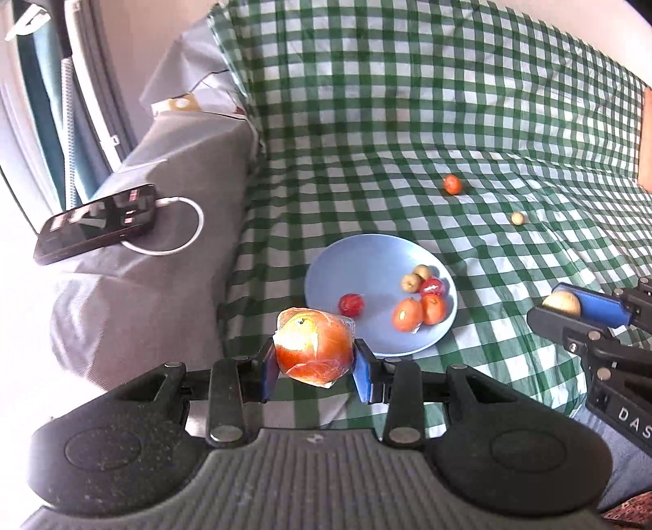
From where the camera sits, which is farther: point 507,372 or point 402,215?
point 402,215

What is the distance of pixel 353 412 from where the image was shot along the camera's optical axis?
0.289 metres

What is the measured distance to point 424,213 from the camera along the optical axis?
503mm

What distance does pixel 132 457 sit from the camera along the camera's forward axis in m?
0.046

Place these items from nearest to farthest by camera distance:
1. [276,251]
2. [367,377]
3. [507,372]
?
[367,377] → [507,372] → [276,251]

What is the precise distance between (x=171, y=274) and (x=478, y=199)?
540mm

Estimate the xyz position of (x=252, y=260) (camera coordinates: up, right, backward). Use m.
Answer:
(0.016, -0.094, -0.431)

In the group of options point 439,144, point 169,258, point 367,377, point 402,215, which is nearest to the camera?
point 367,377

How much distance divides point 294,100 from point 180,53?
11.99 inches

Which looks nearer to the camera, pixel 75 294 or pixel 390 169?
pixel 75 294

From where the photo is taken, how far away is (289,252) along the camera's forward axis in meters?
0.445

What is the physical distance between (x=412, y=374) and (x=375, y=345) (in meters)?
0.253

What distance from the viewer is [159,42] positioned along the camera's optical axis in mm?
607

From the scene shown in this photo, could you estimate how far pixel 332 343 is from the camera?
4.89 inches

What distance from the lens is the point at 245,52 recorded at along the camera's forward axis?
0.515 meters

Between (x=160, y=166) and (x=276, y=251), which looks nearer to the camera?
(x=160, y=166)

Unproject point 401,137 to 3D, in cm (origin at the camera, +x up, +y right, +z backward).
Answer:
(31.7, 19.8, -64.9)

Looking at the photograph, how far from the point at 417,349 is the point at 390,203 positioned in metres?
0.290

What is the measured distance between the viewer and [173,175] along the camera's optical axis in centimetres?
32.5

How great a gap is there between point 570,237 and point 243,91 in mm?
734

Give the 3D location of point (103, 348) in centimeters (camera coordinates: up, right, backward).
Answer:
(-5.9, -16.5, -18.5)

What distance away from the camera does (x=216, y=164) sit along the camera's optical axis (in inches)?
15.35

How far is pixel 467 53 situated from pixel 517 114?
21.2 centimetres
